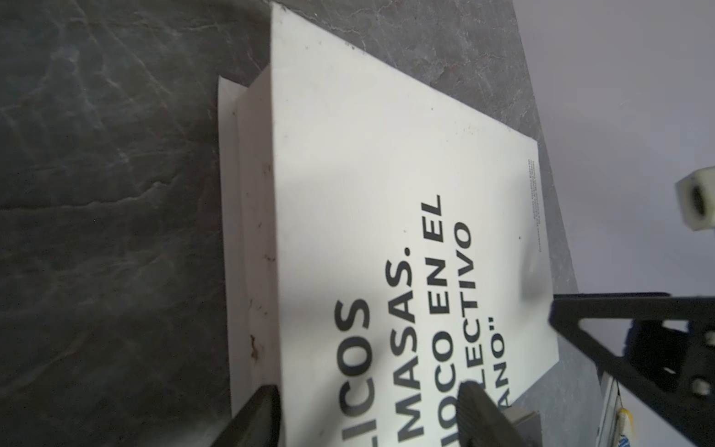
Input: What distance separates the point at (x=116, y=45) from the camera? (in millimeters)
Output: 107 millimeters
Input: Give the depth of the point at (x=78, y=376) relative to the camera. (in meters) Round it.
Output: 0.09 meters
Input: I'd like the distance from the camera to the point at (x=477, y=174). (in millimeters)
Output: 170 millimeters
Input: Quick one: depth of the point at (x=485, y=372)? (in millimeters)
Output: 154 millimeters
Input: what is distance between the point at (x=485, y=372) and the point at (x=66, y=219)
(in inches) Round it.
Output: 7 inches
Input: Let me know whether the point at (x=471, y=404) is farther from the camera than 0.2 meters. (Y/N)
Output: N
